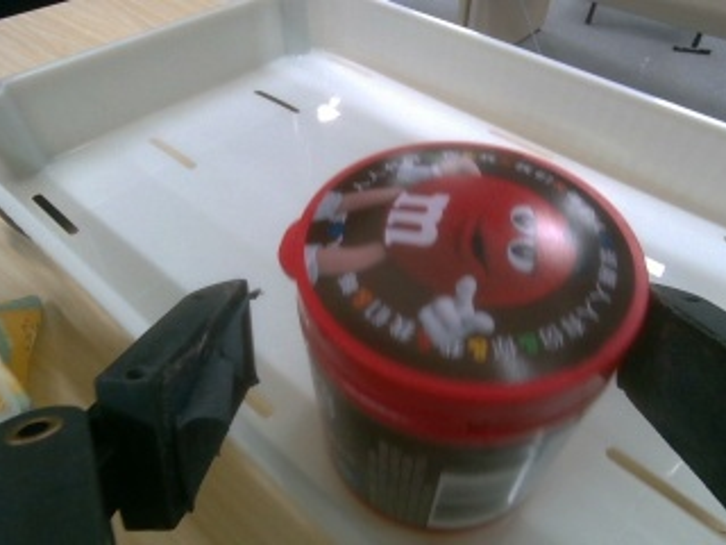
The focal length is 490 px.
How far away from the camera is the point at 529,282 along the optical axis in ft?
0.290

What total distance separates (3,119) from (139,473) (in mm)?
199

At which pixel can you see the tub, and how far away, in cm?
(466,330), 8.2 cm

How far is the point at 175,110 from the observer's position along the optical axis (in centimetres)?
26.0

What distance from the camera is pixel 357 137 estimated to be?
0.252 metres

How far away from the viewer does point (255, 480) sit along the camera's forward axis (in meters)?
0.174

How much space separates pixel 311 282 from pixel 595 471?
107 millimetres

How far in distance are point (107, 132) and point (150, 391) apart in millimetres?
219

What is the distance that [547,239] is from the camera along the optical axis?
9.5cm

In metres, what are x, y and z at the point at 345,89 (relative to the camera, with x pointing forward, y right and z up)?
(0.280, -0.009, 0.104)

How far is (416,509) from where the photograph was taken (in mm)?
114

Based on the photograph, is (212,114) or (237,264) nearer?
(237,264)

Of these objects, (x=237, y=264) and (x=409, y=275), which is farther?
(x=237, y=264)

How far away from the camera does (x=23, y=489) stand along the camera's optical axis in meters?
0.052

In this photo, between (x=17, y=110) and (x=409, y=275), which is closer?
(x=409, y=275)

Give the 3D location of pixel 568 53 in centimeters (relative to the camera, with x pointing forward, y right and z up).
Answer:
(196.1, 84.0, 89.5)

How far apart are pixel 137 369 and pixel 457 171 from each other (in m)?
0.074

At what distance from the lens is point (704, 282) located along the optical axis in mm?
184
